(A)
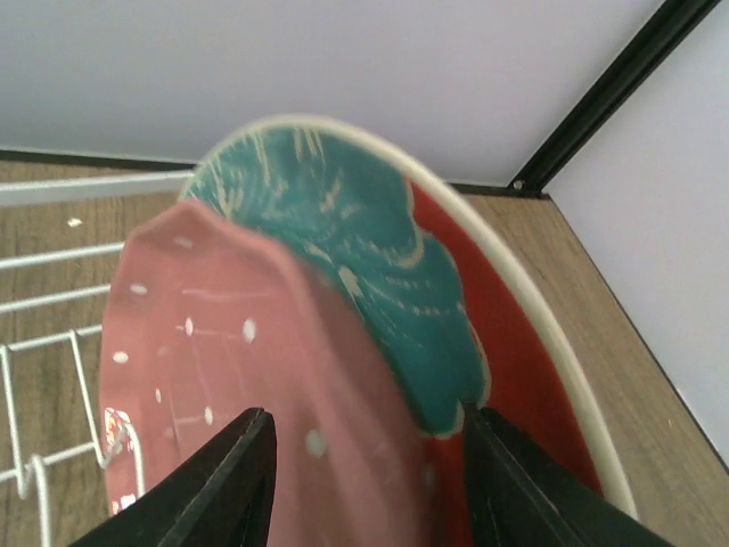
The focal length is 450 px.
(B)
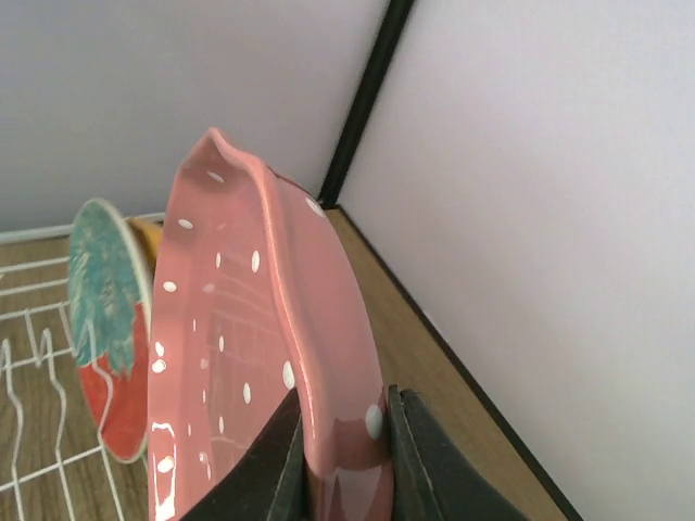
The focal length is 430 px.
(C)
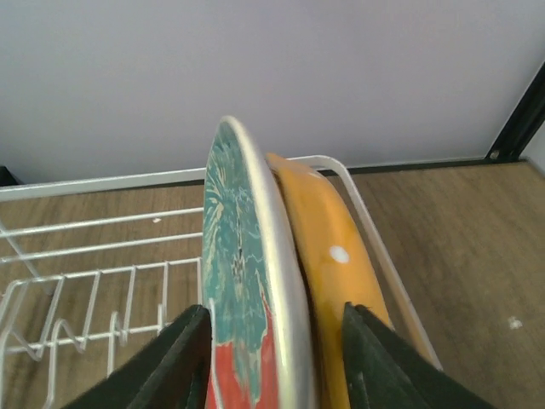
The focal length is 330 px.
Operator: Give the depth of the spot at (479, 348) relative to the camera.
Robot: 28.2 centimeters, roughly.
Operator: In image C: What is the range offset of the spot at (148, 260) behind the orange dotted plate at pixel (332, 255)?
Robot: 23.2 centimeters more distance.
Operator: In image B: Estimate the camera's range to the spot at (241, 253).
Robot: That's 16.9 centimeters.
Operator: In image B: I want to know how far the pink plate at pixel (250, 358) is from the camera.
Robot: Roughly 16.8 centimeters from the viewpoint.
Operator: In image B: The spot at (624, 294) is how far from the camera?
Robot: The depth is 44.1 centimeters.
